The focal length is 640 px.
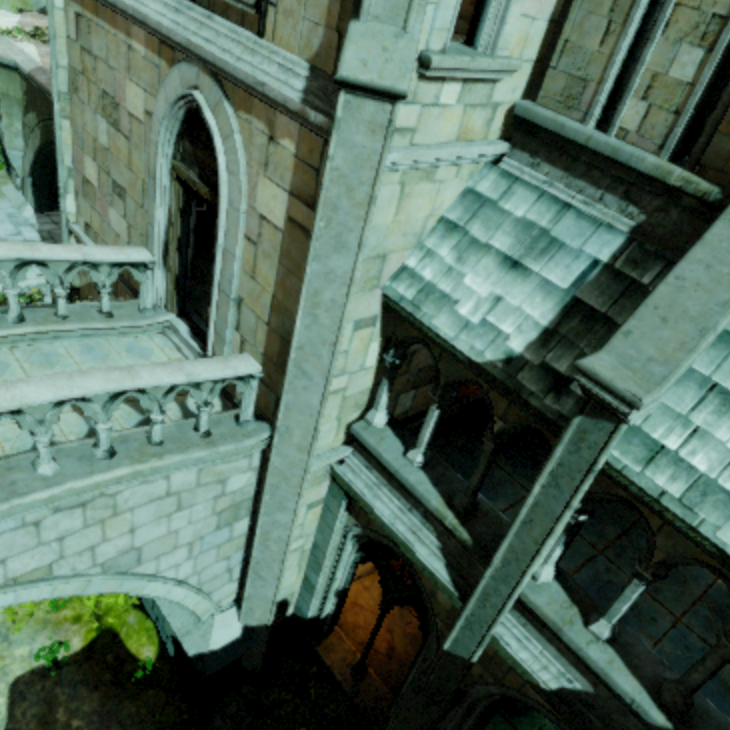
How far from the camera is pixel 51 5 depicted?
417 inches

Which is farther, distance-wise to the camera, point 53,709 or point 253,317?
point 53,709

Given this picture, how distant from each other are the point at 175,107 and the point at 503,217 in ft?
15.2

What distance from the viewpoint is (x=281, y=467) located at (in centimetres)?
894

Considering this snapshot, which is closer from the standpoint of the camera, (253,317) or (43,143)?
(253,317)

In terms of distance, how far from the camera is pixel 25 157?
70.5 feet

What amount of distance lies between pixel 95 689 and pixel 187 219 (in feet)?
28.6

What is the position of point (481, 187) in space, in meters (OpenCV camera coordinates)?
(1.44, -2.22, 8.26)

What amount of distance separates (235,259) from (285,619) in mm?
7752

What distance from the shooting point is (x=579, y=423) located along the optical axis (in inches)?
262

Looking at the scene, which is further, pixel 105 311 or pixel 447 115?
pixel 105 311

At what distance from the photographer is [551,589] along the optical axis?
26.3ft

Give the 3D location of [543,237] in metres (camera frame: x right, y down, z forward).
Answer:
(2.06, -1.48, 7.69)

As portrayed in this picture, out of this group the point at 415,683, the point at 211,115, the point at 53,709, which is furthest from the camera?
the point at 53,709

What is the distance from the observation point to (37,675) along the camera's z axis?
11.4 meters

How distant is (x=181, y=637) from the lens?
1098 centimetres

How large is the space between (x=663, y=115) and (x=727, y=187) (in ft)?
3.31

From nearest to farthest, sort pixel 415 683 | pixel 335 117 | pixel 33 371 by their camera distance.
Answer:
1. pixel 335 117
2. pixel 33 371
3. pixel 415 683

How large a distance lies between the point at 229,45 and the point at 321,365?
155 inches

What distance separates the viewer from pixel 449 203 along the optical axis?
8328 millimetres

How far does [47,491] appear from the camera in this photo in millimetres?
6734

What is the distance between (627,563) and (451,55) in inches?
304

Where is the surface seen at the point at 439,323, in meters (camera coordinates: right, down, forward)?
(0.88, -0.49, 7.89)
